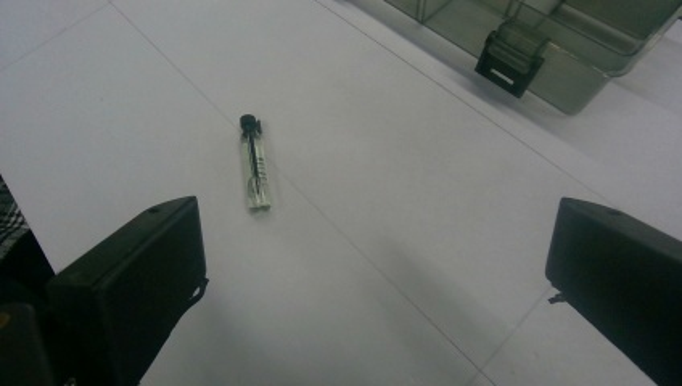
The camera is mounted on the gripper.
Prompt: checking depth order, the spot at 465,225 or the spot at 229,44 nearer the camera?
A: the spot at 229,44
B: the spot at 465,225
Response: B

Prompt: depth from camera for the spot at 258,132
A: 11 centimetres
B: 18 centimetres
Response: B

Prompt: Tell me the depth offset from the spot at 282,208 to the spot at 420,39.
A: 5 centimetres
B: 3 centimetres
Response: B

